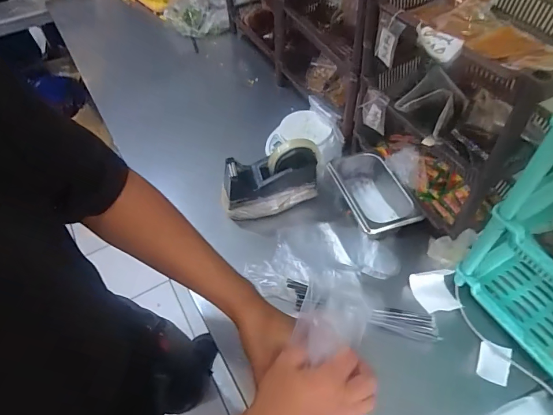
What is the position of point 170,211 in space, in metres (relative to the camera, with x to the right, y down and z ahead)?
(-0.122, 0.005, 0.440)

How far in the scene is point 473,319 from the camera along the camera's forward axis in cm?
56.0

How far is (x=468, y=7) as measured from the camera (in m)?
0.559

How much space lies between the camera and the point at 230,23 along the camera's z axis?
1090mm

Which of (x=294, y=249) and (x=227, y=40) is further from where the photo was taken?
(x=227, y=40)

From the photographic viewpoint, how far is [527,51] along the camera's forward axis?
1.522ft

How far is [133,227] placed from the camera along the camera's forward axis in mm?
435

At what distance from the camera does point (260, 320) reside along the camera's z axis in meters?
0.445

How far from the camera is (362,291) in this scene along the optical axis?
599mm

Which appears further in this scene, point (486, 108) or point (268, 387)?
point (486, 108)

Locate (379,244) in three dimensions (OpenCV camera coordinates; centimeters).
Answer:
(17.2, 6.1, 63.9)

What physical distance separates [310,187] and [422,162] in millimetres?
216

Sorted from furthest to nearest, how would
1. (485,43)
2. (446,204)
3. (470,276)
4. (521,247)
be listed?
(446,204), (470,276), (485,43), (521,247)

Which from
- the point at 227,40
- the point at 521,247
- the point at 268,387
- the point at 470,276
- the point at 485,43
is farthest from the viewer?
the point at 227,40

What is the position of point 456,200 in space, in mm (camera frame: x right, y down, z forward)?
(309, -11, 657)

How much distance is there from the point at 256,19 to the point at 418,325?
0.875 m

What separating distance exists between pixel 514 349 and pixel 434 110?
35.5 centimetres

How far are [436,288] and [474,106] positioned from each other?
0.278 m

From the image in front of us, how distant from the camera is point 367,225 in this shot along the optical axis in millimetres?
607

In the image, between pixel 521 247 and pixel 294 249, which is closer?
pixel 521 247

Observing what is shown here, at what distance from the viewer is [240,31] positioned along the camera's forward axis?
1.079 meters

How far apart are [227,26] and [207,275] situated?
3.042 feet

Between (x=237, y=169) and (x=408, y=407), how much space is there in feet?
1.412
